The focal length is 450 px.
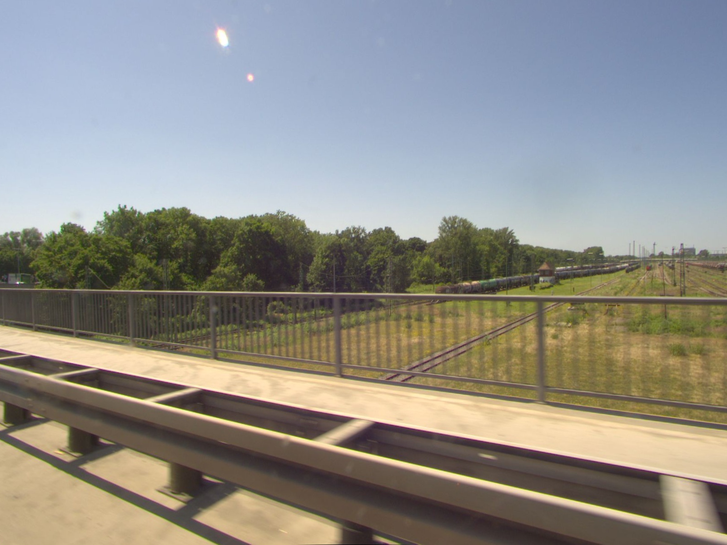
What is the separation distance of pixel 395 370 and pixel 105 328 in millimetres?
36296

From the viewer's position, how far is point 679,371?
130ft

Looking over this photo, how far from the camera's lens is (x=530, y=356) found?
4723 cm

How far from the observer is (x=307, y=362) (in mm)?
45829

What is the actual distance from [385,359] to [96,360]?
134ft

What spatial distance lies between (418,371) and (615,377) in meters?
16.8

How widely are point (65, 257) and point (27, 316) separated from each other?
257ft

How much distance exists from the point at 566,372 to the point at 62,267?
74975 millimetres

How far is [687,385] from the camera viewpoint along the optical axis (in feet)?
115

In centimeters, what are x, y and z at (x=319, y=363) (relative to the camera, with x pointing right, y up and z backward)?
(-454, -894, -4522)

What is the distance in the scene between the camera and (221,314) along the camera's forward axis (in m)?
6.73

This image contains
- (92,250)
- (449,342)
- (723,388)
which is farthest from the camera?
(92,250)

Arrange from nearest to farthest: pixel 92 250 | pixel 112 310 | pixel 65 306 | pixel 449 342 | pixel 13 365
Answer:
1. pixel 13 365
2. pixel 112 310
3. pixel 65 306
4. pixel 449 342
5. pixel 92 250

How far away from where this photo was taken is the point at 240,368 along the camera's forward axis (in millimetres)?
43141

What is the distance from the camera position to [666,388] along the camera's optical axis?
3408cm

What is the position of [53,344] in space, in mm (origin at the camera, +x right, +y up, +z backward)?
(-6007, -1345, -8463)

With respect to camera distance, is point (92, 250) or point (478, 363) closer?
point (478, 363)

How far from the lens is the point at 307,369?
42456 mm

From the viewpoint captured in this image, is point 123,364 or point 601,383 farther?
point 601,383

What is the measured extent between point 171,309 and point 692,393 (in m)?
38.0

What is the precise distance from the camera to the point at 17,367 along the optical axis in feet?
14.0

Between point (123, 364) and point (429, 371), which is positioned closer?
point (123, 364)

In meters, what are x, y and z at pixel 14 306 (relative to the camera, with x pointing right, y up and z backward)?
(-9.39, -0.89, -11.76)
